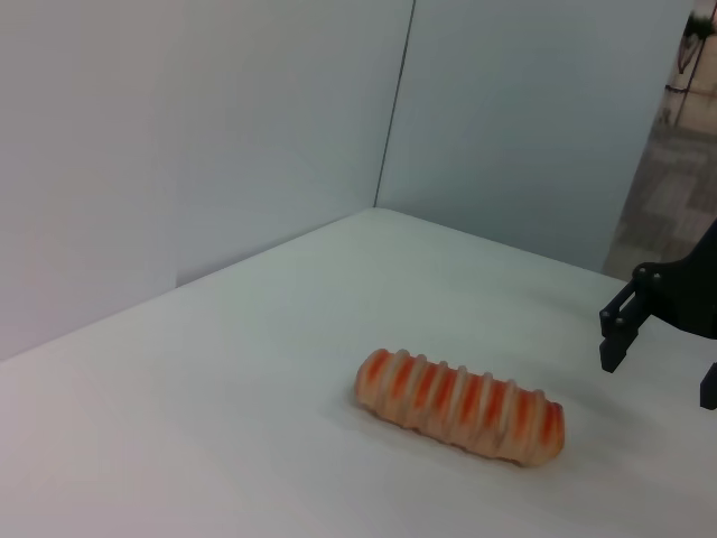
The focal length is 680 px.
What depth does the camera see the spot at (437,519) at?
(A) 17.7 cm
(B) 38.1 cm
(B)
Tell me the distance from the viewpoint to the spot at (195,130).
(A) 11.2 cm
(B) 53.9 cm
(C) 118.3 cm
(D) 24.5 cm
(B)
Is it more than 100 cm from the camera to the spot at (616,400)?
(A) No
(B) Yes
(A)
